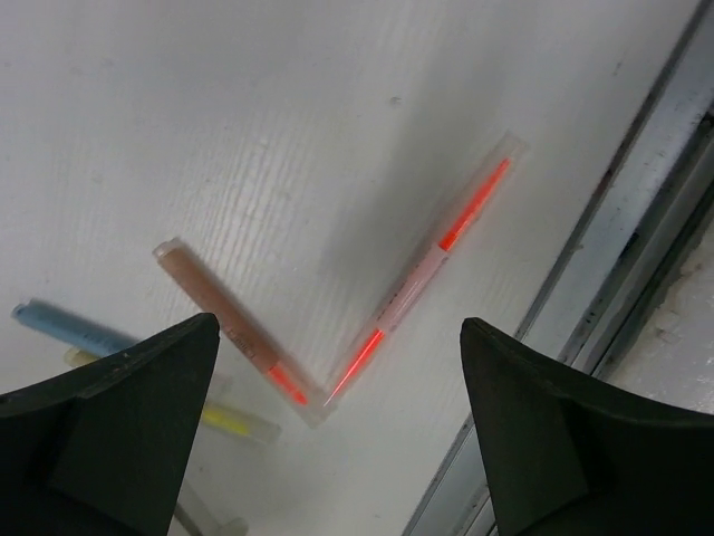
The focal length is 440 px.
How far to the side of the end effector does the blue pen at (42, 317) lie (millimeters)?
Left by 161 millimeters
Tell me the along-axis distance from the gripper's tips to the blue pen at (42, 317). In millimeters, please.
About 46 millimeters
